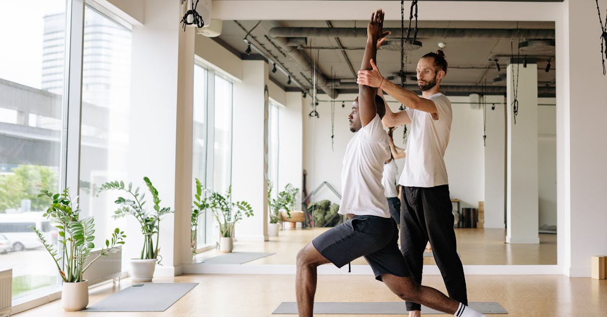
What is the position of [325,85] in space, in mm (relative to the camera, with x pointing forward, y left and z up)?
(11625, -446, 1486)

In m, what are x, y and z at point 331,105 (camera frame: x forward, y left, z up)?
(12.49, -0.60, 1.15)

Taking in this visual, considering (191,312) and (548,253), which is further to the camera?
(548,253)

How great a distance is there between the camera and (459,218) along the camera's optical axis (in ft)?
43.1

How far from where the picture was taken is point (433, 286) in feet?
17.8

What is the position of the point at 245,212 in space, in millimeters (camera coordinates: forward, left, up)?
(9656, 983, -902)

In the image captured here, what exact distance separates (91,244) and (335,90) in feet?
28.1

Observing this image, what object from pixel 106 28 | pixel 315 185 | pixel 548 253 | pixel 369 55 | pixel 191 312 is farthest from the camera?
pixel 315 185

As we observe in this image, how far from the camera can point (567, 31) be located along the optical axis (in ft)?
20.5

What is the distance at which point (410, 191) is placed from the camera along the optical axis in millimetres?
3273

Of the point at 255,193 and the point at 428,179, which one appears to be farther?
the point at 255,193

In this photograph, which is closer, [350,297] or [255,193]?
[350,297]

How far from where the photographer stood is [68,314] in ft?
13.6

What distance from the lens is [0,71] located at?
422 centimetres

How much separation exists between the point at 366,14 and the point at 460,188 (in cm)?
796

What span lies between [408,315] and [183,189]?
3.11 metres

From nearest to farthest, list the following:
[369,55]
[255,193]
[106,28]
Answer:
1. [369,55]
2. [106,28]
3. [255,193]

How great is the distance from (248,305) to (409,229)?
5.62 ft

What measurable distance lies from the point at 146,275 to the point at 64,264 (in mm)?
833

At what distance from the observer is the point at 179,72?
618 cm

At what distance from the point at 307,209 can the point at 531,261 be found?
17.2ft

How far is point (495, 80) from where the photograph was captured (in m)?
12.0

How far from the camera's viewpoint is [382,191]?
286cm
